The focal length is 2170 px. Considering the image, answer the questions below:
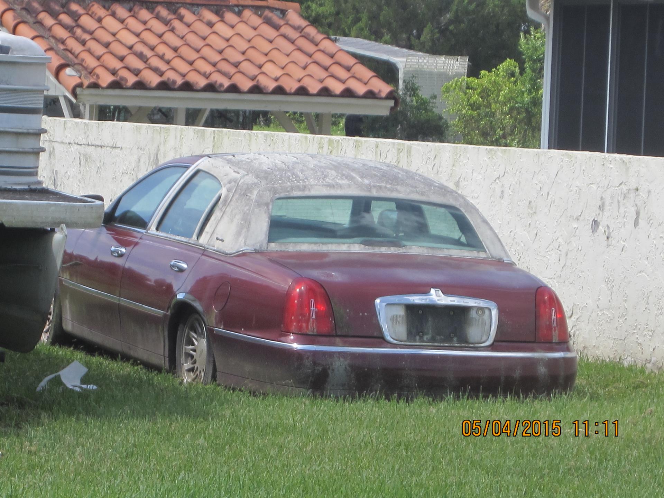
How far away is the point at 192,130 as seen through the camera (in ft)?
74.7

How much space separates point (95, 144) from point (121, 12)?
8.86 m

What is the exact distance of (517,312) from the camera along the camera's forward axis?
462 inches

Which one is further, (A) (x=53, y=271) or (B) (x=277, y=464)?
(A) (x=53, y=271)

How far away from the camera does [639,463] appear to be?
9609mm

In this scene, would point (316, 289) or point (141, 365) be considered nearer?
point (316, 289)

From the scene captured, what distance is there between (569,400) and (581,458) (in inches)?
89.6

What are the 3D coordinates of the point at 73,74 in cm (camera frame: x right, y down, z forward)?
(-348, -235, 2919)

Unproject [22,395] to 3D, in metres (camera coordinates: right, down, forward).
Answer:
(-1.65, 0.78, 11.58)

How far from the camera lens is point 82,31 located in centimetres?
3237

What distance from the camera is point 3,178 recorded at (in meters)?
10.5

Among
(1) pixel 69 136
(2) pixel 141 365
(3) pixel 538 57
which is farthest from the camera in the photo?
(3) pixel 538 57

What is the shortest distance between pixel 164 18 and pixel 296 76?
3519 mm

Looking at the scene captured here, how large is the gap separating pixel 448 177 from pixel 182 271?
17.6ft

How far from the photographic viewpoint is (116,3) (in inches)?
1368

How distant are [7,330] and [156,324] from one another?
1.72 meters

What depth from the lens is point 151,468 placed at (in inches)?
354

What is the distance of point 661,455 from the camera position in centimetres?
994

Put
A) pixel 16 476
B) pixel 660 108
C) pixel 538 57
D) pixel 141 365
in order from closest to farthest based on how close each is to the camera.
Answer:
1. pixel 16 476
2. pixel 141 365
3. pixel 660 108
4. pixel 538 57

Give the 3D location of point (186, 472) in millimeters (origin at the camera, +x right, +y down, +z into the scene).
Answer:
(-597, 916, 8914)

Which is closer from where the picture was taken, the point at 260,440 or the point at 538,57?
the point at 260,440

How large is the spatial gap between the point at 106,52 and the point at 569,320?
16.1 meters

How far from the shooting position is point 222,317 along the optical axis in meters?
11.9
